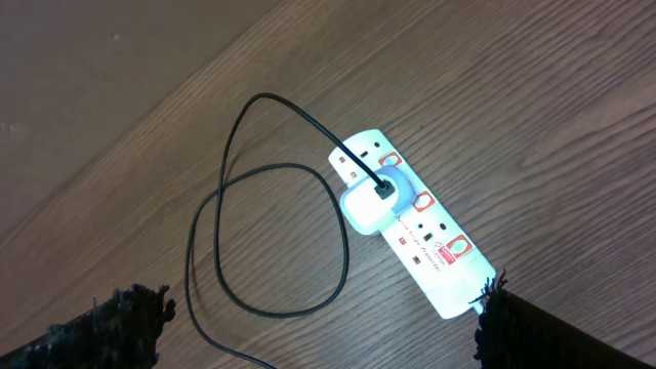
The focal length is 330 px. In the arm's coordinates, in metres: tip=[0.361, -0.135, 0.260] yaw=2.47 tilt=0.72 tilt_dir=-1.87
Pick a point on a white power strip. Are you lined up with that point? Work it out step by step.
White power strip: at (449, 268)
Spot straight below the gripper: (405, 272)
Offset right in the image ≈ 0.043 m
Offset up in the image ≈ 0.006 m
Image right, in the arm's axes = (cos(yaw), sin(yaw)) = (cos(2.47), sin(2.47)) = (-0.783, 0.622)
Image up, in the arm's axes = (-sin(yaw), cos(yaw)) = (-0.622, -0.783)
Move = offset right × image right + offset up × image up = 0.043 × (-0.783, 0.622) + 0.006 × (-0.622, -0.783) = (-0.037, 0.022) m
New position = tip + move = (0.361, -0.135) + (-0.037, 0.022) = (0.324, -0.113) m
Distance to move = √((-0.037)² + 0.022²) = 0.043 m
Lined up (within 0.02 m)? 0.043 ≥ 0.02, so no
